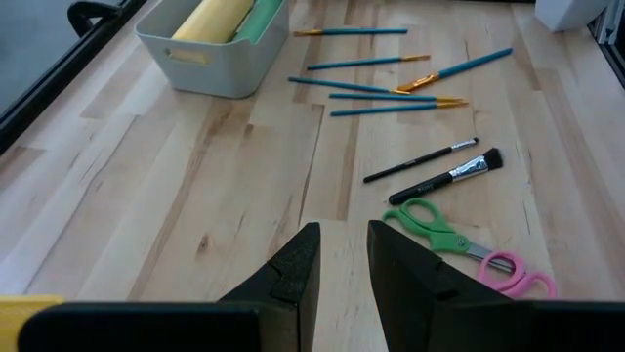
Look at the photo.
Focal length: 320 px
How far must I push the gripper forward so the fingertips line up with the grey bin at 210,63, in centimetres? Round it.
29
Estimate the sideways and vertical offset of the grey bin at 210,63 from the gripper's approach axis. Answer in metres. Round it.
left by 0.13 / up by 0.06
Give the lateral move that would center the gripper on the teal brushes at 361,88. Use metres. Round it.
right by 0.05
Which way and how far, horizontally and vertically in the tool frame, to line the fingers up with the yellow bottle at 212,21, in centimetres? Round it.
left by 13 / up by 10
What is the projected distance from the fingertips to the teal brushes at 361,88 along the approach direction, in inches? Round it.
13
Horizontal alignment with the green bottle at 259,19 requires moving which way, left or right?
left
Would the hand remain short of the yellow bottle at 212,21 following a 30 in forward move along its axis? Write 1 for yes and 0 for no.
0
